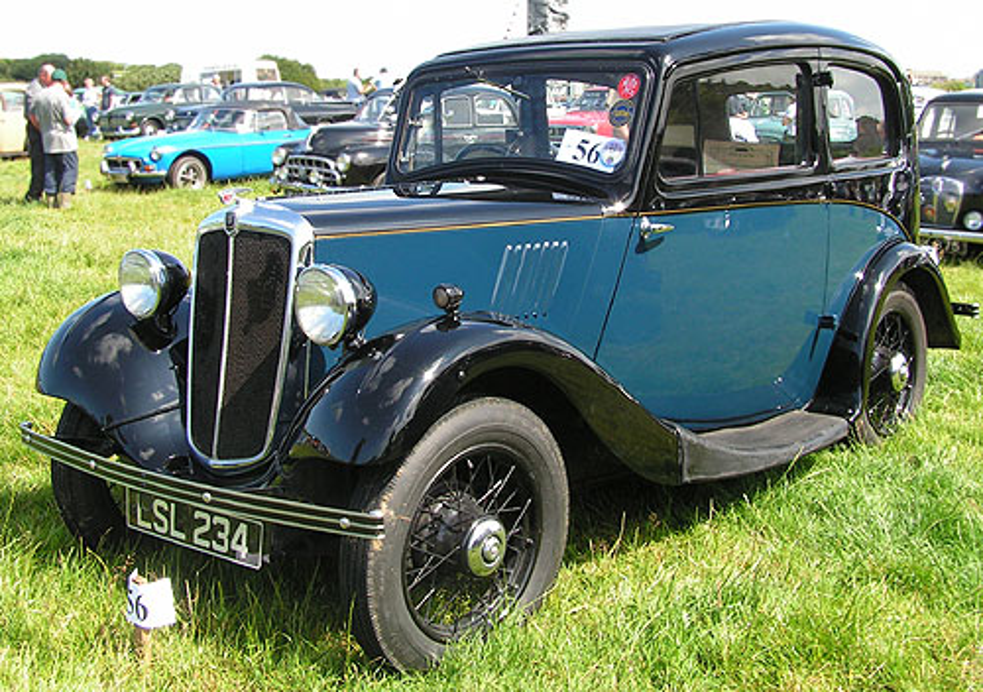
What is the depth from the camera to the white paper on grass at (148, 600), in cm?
244.7
